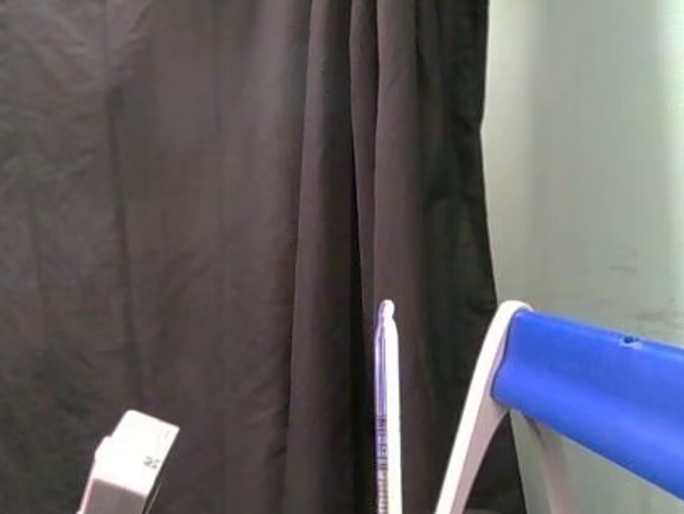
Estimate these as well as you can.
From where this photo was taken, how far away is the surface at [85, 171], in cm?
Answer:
123.2 cm.
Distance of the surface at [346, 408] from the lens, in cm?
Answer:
About 105.3 cm.
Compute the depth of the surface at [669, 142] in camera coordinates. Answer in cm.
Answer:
Maybe 86.7 cm.
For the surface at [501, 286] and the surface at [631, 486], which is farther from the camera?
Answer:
The surface at [501, 286] is further away.
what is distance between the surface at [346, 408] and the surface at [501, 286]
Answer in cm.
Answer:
About 47.6 cm apart.
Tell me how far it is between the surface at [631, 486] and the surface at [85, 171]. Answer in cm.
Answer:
Estimated: 107.4 cm.
